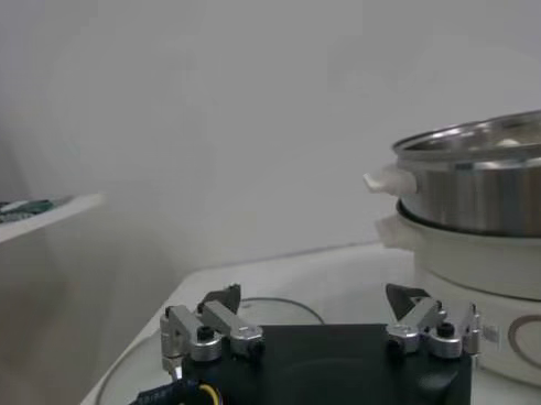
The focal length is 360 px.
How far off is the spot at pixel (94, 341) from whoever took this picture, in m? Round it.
0.88 m.

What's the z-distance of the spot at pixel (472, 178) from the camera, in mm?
276 mm.

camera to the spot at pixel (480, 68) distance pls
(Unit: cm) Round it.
62 cm.

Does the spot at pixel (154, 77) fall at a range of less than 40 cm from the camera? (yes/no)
No.

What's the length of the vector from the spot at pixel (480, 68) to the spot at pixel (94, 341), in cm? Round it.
101 cm.

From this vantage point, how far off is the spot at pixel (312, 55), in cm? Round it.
66 cm.

